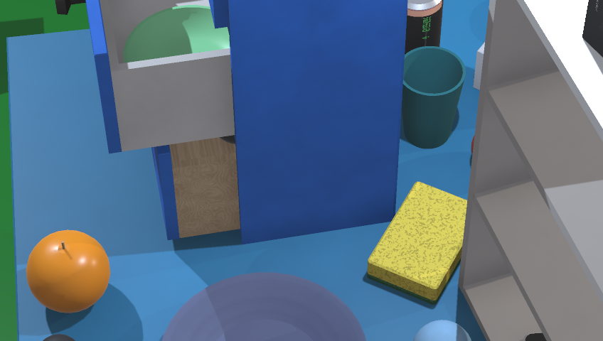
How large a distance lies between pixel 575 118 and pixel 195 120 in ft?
1.174

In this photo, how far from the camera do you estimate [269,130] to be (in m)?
1.536

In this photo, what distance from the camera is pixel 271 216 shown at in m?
1.635

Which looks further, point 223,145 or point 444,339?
point 223,145

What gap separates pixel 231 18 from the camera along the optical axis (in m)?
1.417

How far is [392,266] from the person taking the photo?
63.24 inches

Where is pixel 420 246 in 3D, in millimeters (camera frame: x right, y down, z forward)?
(115, 74, 1621)

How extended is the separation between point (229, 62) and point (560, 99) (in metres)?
0.296

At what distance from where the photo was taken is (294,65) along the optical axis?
147.6cm

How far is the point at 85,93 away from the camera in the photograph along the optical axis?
1.792m

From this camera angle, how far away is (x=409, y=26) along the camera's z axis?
5.596ft

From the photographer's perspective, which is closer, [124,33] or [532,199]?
[532,199]

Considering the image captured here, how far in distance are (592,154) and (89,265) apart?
49.5 centimetres

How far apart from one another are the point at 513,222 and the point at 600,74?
11.75 inches

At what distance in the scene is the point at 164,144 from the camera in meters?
1.545

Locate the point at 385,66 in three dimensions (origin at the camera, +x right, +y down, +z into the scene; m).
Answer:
(0.075, -0.093, 1.499)

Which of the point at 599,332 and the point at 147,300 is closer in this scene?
the point at 599,332
